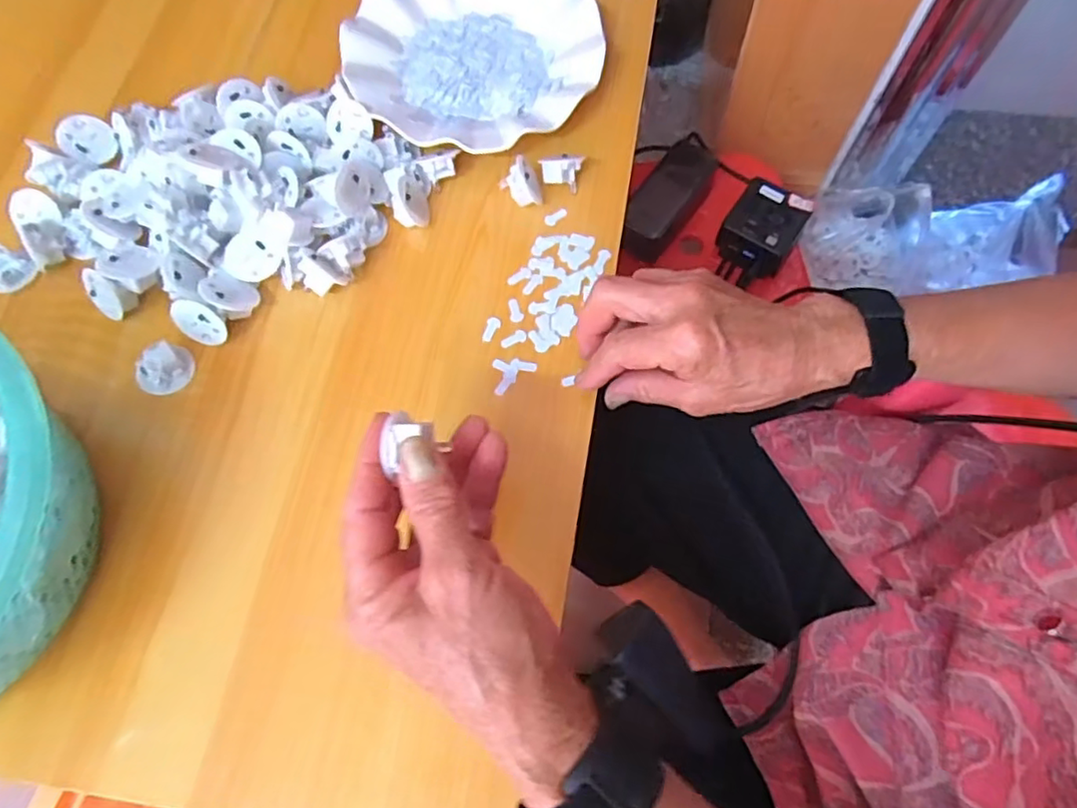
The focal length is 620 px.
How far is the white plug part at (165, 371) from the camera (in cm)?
37.4
